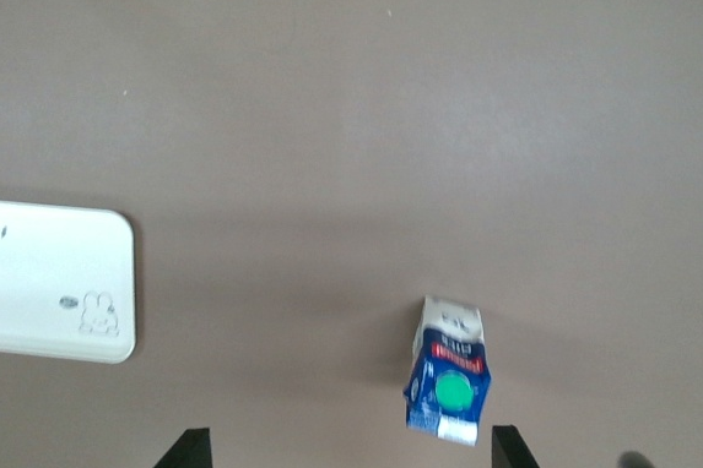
L/R offset from the gripper to the milk seen at x=450, y=382:
right: 7.8 centimeters
remaining TCP advance to the milk seen at x=450, y=382:
28.2 centimeters
